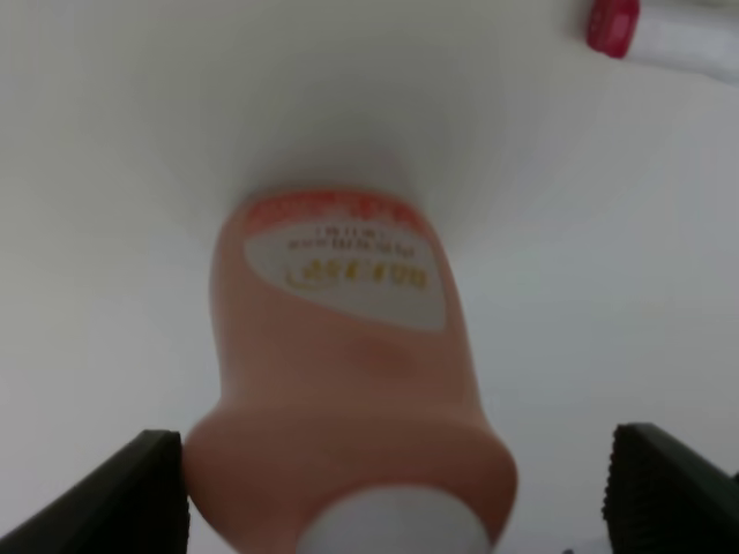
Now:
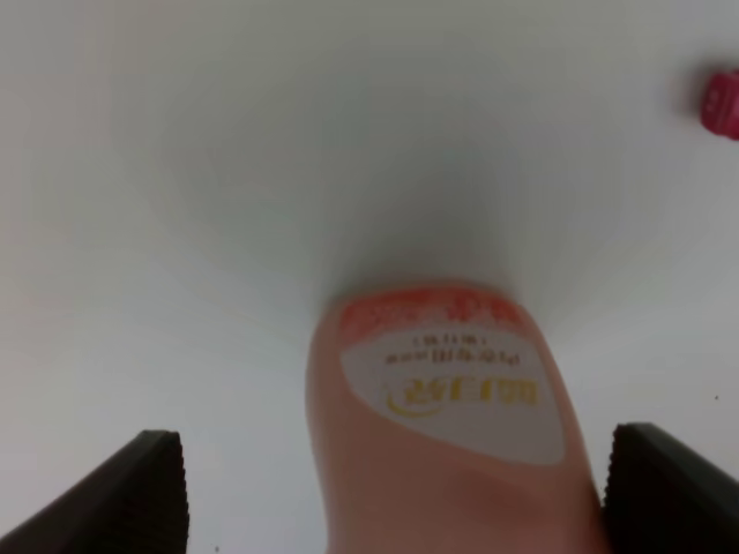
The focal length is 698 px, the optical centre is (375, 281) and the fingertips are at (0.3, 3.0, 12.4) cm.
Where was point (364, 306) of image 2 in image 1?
[272, 203]
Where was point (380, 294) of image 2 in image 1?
[288, 194]
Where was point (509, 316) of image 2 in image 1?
[409, 219]
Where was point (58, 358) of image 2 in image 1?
out of view
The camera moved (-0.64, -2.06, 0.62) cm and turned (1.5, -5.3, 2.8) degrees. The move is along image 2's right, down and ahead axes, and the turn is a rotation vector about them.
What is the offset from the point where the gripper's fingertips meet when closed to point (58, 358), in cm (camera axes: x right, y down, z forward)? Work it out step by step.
Match in image 1: out of view, so can't triangulate
Depth by eye ≈ 16.1 cm
Right of the camera = (x - centre x) * depth / focal length = (58 - 375) * 16.1 / 698 = -7.3 cm
Down from the camera = (y - centre y) * depth / focal length = (358 - 281) * 16.1 / 698 = 1.8 cm
Offset = (right, down, depth) - fingertips = (-7.3, 1.8, 16.1) - (0.3, 3.0, 12.4) = (-7.6, -1.2, 3.7) cm
Would the fingertips close on that exact spot? no
